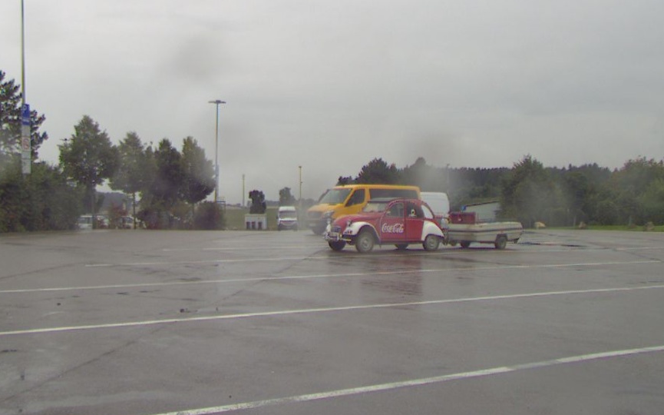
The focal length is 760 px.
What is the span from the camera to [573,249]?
23.0 meters

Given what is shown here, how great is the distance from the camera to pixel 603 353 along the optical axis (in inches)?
311

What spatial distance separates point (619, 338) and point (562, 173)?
240ft

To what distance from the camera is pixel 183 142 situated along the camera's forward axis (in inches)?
2135

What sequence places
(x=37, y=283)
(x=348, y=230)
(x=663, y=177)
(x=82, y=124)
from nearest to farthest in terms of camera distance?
1. (x=37, y=283)
2. (x=348, y=230)
3. (x=82, y=124)
4. (x=663, y=177)

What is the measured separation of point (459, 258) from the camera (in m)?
24.1

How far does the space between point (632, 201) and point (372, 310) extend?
214ft

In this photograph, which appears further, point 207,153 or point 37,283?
point 207,153

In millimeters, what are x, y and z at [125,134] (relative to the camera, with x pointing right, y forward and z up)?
(-11848, 42078, 4003)

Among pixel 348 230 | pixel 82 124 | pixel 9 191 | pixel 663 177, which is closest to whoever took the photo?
pixel 348 230

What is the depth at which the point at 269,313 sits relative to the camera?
9.50m

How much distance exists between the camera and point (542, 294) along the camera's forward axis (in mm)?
12385

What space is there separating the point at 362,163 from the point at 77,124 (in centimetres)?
2584

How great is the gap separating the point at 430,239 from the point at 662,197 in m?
59.8

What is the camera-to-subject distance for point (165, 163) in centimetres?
4793

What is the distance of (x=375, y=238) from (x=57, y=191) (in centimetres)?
1667

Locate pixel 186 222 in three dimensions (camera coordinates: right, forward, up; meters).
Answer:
(-10.05, 51.35, -0.98)

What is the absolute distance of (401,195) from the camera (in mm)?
22421

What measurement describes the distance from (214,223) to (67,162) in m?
25.6

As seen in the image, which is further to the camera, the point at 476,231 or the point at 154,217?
the point at 154,217

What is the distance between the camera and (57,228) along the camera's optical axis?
32.0 metres

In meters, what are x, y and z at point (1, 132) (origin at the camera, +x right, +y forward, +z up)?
(-27.69, 60.07, 6.08)

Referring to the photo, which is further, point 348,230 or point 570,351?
point 348,230
